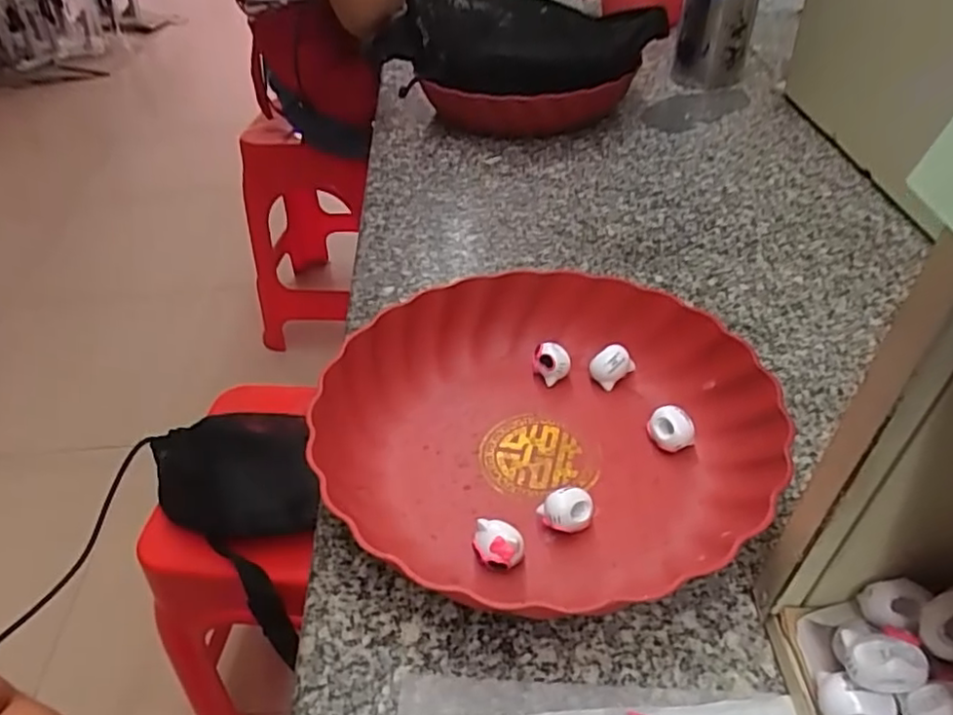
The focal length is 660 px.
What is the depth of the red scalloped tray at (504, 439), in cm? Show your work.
Edges: (310, 436), (794, 436)
True span ~ 27.9 cm
Apparent span = 794 - 310 = 484 px
Distance from the camera = focal length * true span / apparent span = 660 * 27.9 / 484 = 38.0 cm
